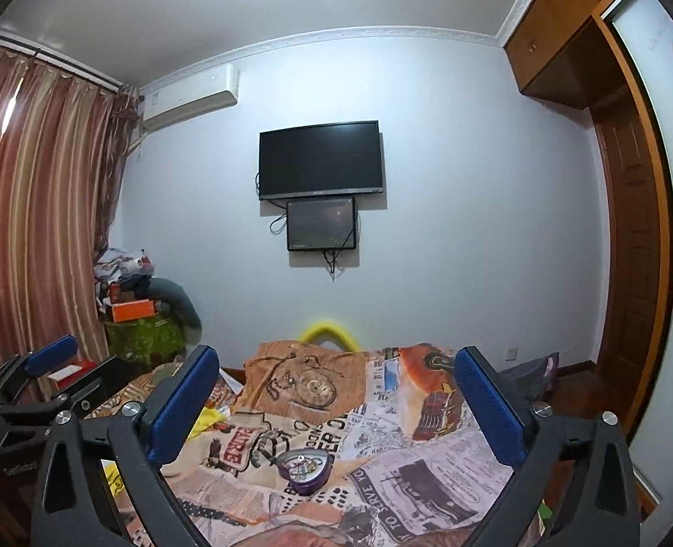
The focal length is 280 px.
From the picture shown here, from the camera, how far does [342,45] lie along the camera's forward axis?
1487 mm

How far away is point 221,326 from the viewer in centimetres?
178.0

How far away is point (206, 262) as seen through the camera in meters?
1.75

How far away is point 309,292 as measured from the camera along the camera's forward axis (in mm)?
1683

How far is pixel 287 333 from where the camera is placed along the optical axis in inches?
67.92

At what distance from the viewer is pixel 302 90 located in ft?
5.12

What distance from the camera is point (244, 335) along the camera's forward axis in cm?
176.5

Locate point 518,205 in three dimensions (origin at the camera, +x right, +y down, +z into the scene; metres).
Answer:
(1.145, -0.422, 1.462)

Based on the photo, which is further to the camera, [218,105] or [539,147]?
[218,105]

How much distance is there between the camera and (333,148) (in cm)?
151.0

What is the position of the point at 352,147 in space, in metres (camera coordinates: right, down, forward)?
(0.092, -0.721, 1.496)

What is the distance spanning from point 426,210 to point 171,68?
2256 mm

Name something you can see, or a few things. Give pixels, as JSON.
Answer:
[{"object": "striped curtain", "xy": [38, 207]}]

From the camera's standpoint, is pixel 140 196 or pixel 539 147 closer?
pixel 539 147

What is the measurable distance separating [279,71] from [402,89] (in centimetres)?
85.7

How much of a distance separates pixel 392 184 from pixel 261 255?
2.975 feet

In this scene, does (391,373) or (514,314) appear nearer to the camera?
(391,373)

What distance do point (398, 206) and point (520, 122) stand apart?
43.52 inches
